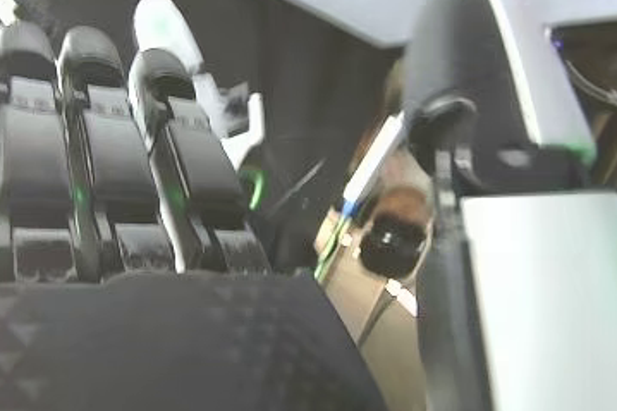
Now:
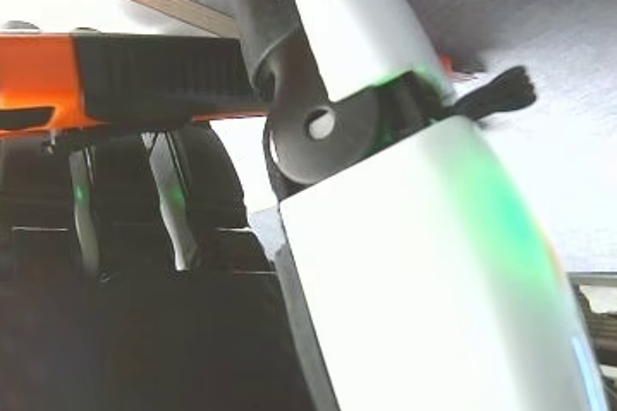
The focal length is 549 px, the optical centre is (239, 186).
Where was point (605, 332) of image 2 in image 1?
out of view
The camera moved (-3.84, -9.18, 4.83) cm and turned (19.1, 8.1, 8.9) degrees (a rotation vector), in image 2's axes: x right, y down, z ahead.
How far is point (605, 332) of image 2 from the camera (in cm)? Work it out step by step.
Same point in image 1: out of view, so can't triangulate
Depth ≈ 180.0 cm
